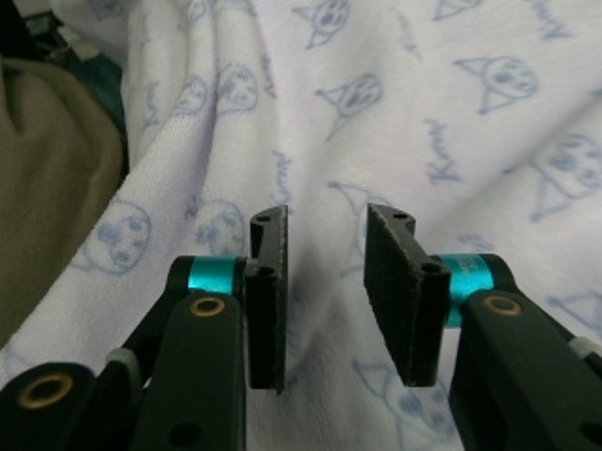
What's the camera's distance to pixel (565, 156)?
0.136 meters

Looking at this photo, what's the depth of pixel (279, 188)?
0.153 meters

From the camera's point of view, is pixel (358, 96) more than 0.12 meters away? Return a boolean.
True

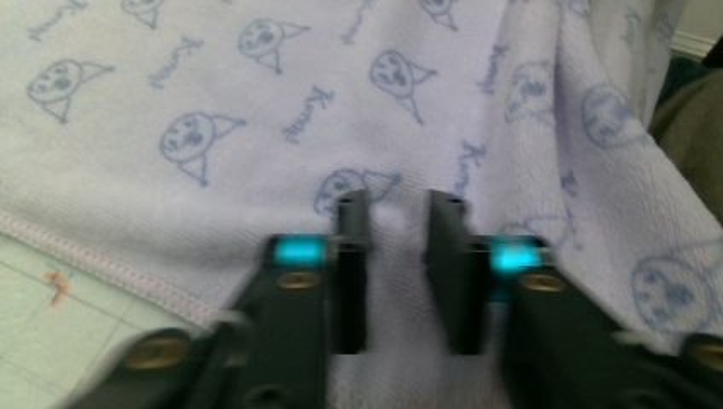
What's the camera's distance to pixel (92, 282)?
0.107 meters

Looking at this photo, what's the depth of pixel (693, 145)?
0.197 meters

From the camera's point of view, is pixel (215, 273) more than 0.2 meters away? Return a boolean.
False

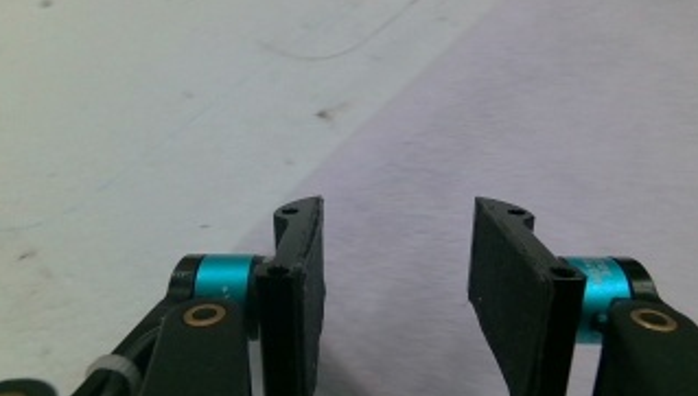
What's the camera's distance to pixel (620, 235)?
0.161 meters

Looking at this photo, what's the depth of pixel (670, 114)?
0.197 meters

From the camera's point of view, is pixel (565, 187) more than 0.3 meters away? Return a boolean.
False

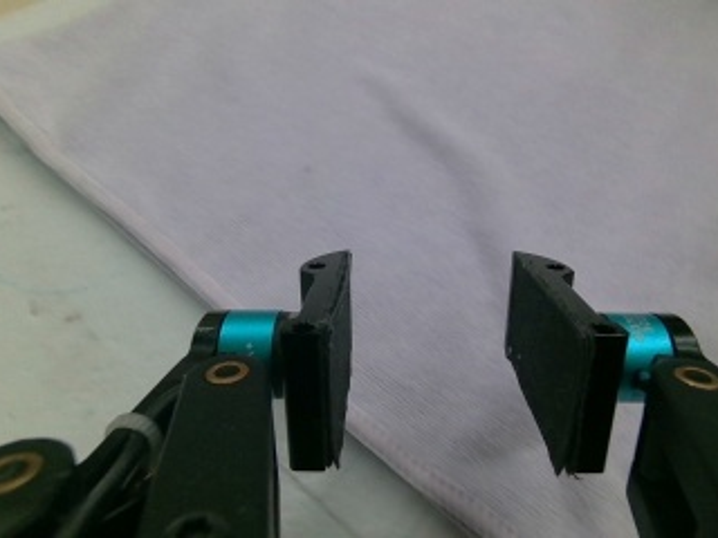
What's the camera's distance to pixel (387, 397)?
0.144 meters

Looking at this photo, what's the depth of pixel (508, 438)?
0.136 meters

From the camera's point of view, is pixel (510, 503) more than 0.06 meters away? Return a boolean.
True

